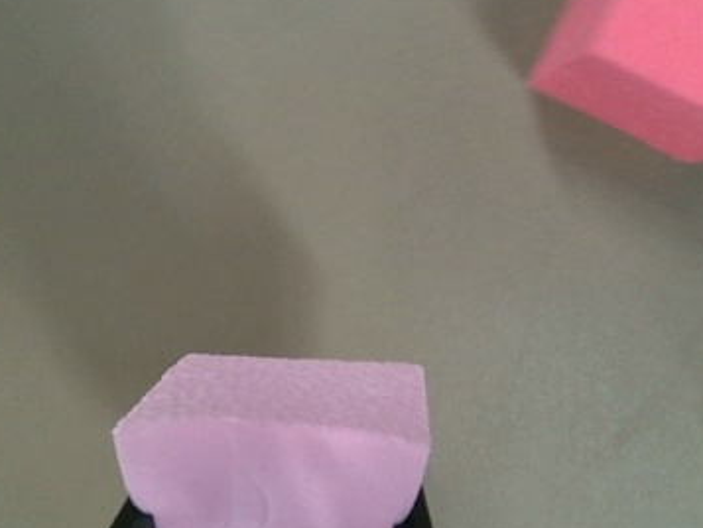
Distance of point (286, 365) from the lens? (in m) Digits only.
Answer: 0.188
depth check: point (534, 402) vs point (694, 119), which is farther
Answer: point (534, 402)
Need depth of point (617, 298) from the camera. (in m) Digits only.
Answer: 0.265
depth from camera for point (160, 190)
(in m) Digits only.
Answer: 0.255
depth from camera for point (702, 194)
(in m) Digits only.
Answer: 0.264
